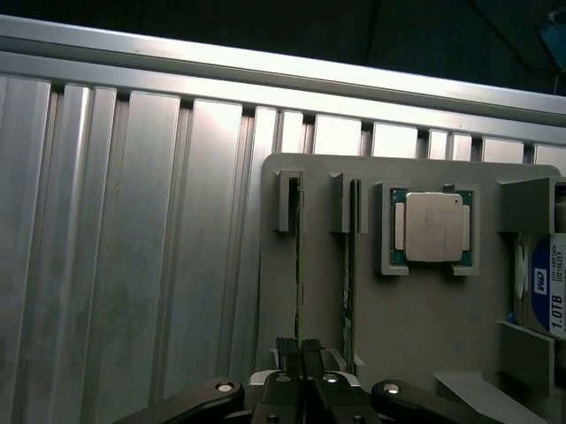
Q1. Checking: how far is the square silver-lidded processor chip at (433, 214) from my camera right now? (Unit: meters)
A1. 0.21 m

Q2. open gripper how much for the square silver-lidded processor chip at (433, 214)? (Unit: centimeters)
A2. 4 cm

